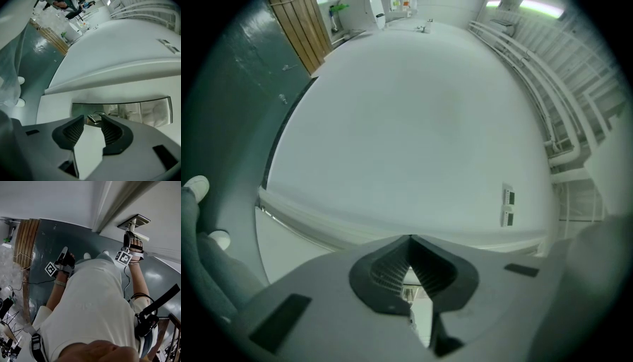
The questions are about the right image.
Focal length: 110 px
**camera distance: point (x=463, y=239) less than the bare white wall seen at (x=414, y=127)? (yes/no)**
Yes

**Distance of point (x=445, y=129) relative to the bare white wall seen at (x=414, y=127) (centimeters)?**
~14.5 centimeters

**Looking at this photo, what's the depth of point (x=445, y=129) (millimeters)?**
~456 millimeters

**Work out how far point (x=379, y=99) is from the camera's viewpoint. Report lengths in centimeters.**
~46.4 centimeters

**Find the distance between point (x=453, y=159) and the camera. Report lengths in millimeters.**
~436 millimeters

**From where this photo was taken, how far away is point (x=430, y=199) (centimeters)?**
~40.5 centimeters

